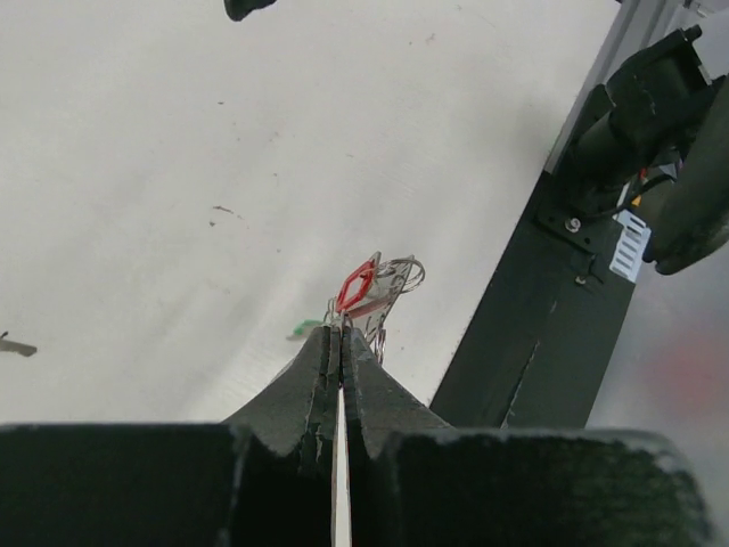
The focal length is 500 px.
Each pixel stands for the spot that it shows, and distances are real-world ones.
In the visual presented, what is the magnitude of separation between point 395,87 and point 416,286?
21.0cm

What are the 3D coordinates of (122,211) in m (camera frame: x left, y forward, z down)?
(0.202, 0.405, -0.052)

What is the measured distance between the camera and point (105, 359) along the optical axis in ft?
1.200

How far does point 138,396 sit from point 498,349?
0.295m

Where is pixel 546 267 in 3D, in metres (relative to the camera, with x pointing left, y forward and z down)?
(-0.169, 0.467, -0.006)

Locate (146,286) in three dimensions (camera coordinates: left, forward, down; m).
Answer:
(0.175, 0.390, 0.011)

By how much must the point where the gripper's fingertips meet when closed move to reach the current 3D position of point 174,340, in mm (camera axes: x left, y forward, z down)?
(142, 232, 32)

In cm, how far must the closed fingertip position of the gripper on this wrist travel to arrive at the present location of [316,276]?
27.4

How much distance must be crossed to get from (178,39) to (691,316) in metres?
0.563

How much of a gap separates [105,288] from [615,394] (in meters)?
0.441

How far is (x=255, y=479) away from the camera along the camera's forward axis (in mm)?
38

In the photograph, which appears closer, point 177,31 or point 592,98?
point 177,31

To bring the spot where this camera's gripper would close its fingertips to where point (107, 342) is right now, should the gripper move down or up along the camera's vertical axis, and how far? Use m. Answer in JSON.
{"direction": "down", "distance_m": 0.033}

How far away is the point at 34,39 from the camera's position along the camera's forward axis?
441 mm

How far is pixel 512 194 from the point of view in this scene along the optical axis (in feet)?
1.590

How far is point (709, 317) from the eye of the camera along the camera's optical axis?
0.486 m

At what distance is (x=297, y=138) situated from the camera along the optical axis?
1.505ft

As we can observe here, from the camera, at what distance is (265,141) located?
451mm

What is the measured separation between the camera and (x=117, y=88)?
1.446ft

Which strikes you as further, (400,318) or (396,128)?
(396,128)

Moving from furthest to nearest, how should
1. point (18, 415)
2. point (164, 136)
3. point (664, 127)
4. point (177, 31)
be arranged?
point (177, 31) > point (164, 136) > point (664, 127) > point (18, 415)

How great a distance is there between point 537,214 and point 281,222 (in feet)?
0.791

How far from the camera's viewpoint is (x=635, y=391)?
44.6 centimetres

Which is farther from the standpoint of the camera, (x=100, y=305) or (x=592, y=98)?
(x=592, y=98)

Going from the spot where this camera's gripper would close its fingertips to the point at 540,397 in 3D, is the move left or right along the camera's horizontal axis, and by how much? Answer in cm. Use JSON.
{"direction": "right", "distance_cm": 15.7}

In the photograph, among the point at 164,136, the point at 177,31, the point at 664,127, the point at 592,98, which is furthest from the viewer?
the point at 592,98
